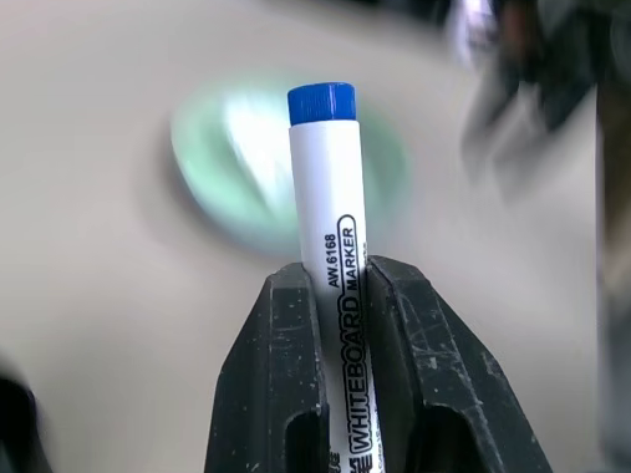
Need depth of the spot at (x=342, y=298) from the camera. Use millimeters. I'd estimate 95mm.
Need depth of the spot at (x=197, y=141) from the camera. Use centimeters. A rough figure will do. That's 36cm.
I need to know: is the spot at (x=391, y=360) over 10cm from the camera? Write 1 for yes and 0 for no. 0
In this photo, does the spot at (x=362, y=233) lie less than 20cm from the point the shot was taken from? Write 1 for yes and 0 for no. 1
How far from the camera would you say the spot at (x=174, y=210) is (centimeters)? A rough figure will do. It's about 33cm away.
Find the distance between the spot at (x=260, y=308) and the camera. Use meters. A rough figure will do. Maybe 0.08m.
